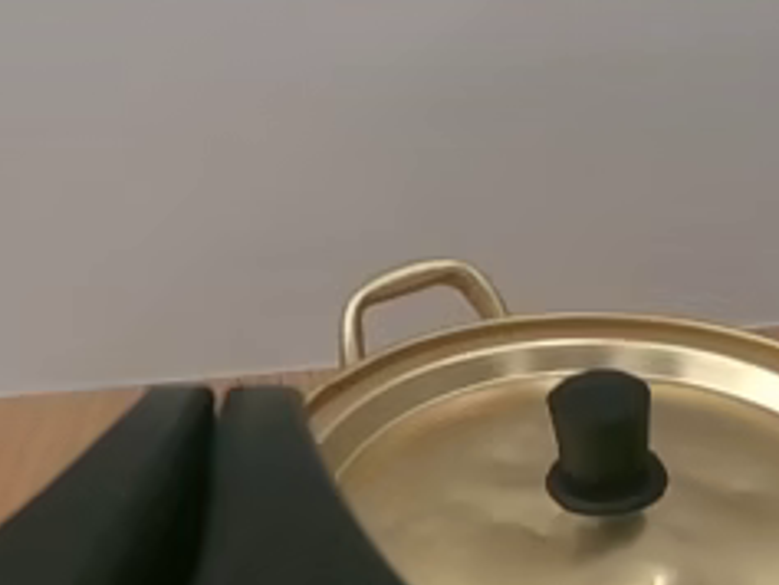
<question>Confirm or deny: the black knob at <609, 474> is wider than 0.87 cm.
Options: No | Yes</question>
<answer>Yes</answer>
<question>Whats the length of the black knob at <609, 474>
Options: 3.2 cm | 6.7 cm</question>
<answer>3.2 cm</answer>
